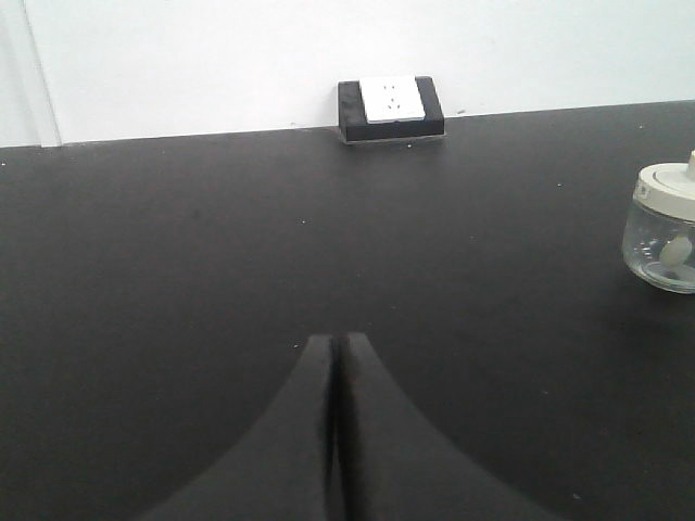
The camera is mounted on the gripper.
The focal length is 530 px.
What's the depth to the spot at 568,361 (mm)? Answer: 347
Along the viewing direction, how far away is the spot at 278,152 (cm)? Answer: 75.1
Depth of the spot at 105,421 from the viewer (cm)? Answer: 31.6
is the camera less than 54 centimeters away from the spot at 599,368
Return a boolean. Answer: true
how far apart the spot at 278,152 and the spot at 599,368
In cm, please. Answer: 52.2
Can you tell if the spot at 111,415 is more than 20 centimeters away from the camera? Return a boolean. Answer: true
